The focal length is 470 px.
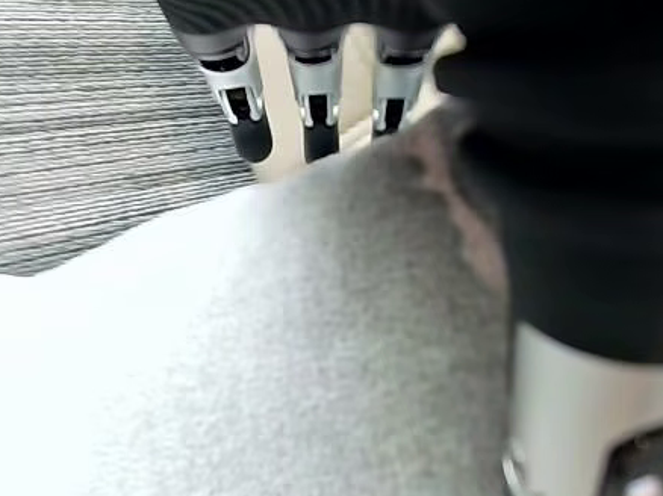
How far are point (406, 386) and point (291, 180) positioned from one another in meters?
0.08

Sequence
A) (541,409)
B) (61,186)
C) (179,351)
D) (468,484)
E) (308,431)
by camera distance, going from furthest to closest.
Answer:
(61,186), (179,351), (308,431), (468,484), (541,409)

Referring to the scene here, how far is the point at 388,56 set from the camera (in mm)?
146

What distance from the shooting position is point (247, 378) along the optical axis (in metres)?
0.14

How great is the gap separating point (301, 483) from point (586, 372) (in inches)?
3.16

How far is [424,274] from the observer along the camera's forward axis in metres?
0.11

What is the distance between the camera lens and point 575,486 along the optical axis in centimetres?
7.4

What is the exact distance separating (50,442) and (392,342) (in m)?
0.14

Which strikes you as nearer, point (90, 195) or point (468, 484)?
point (468, 484)

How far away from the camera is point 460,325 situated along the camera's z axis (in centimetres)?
11.2

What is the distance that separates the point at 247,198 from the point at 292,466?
84 mm

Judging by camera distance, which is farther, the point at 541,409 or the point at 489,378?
the point at 489,378

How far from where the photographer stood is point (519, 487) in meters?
0.09

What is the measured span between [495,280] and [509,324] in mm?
12

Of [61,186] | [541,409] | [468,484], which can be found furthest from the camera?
[61,186]

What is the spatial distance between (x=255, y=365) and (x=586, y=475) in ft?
0.30

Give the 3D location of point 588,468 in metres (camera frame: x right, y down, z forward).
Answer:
(0.039, 0.033, 0.068)

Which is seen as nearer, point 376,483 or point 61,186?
point 376,483

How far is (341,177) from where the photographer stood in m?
0.14

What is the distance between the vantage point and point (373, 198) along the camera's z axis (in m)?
0.13

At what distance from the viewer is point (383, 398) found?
4.38 inches

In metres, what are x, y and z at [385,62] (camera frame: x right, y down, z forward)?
(0.018, -0.062, 0.157)

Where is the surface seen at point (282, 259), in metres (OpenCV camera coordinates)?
(-0.014, 0.003, 0.144)
